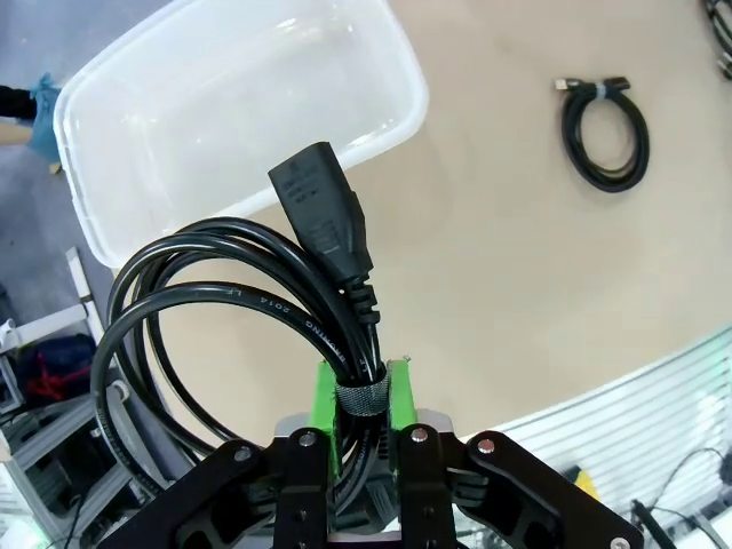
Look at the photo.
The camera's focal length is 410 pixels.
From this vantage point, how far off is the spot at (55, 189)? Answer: Roughly 136.1 cm from the viewpoint.
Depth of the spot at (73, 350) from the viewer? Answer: 137.8 cm from the camera.
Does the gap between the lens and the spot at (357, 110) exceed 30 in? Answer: no
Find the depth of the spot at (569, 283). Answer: It's 42.5 cm away.
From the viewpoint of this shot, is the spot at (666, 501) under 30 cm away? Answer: no
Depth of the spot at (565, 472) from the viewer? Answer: Approximately 63.0 cm.
